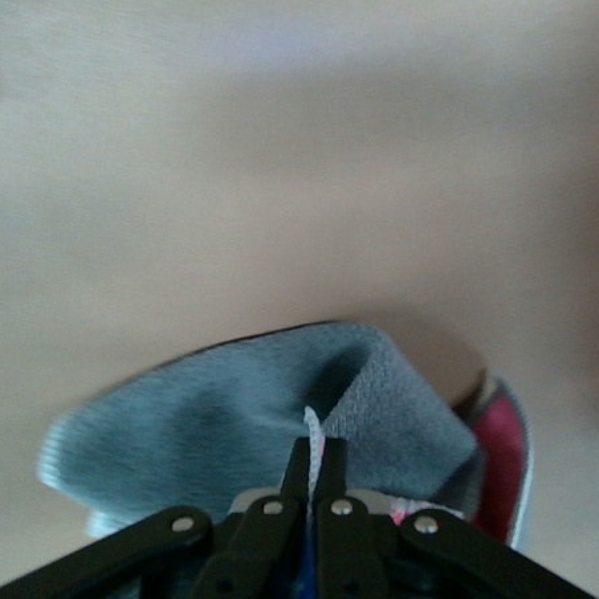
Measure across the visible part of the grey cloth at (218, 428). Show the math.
True span ≈ 15.9 cm
Edge pixels: (46, 438), (453, 415)
Apparent span = √((453 - 46)² + (438 - 415)²) = 408 px
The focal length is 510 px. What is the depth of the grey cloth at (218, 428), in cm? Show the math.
Distance = focal length · true span / apparent span = 510 · 15.9 / 408 = 19.9 cm
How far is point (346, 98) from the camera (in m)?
0.169
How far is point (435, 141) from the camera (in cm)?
18.0
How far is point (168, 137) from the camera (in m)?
0.164
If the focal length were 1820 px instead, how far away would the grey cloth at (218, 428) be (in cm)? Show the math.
Distance = focal length · true span / apparent span = 1820 · 15.9 / 408 = 70.9 cm
